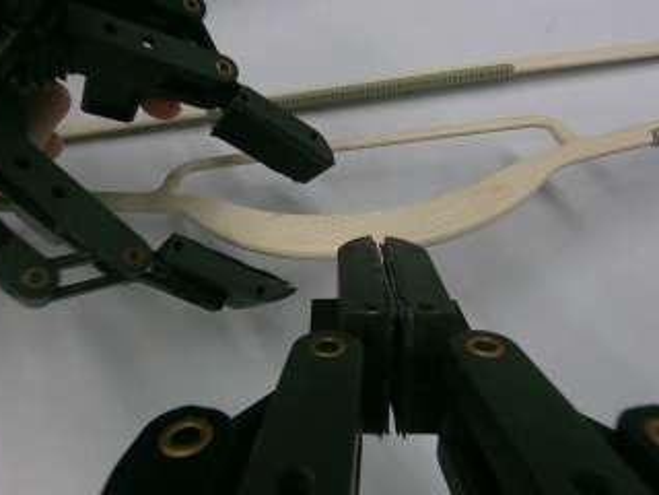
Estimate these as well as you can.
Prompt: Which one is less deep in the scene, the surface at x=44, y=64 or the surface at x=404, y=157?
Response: the surface at x=44, y=64

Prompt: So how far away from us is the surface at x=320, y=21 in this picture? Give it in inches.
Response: 10.2 in

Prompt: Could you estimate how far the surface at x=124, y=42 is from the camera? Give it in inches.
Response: 5.0 in

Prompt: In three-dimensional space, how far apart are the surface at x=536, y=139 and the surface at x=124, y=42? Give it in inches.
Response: 6.4 in

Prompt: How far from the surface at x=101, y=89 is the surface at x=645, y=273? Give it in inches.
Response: 7.9 in

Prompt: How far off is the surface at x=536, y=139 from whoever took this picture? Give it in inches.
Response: 7.6 in

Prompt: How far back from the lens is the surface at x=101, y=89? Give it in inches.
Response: 6.1 in

